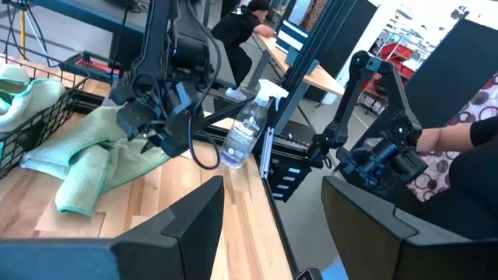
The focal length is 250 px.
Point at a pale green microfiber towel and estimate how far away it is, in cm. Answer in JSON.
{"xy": [90, 156], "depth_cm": 45.5}
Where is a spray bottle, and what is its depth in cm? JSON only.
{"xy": [250, 123], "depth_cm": 65.3}
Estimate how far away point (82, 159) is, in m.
0.45
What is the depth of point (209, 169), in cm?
65.5
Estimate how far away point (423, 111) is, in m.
2.18
